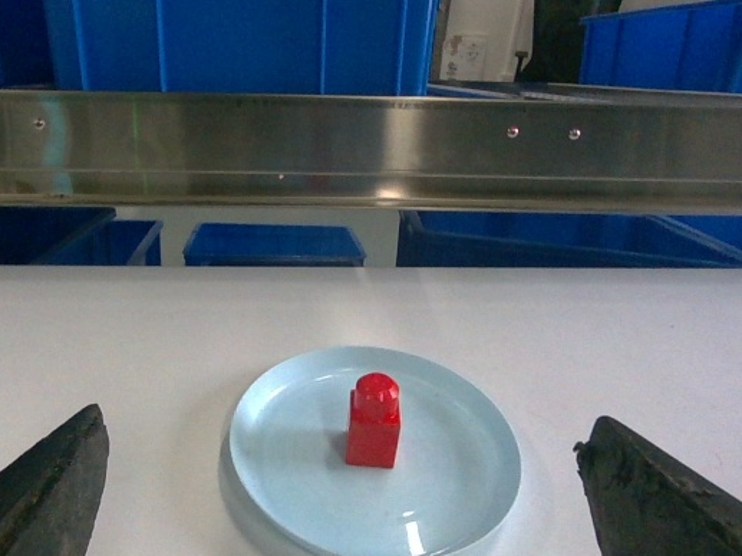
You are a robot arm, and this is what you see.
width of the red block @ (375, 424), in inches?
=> 1.2 in.
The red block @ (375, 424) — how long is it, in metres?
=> 0.060 m.
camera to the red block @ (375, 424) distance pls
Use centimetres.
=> 34.6 cm.
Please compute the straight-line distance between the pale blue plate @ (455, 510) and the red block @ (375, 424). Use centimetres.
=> 6.7 cm.
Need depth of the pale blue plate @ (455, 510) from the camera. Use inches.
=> 13.2 in.
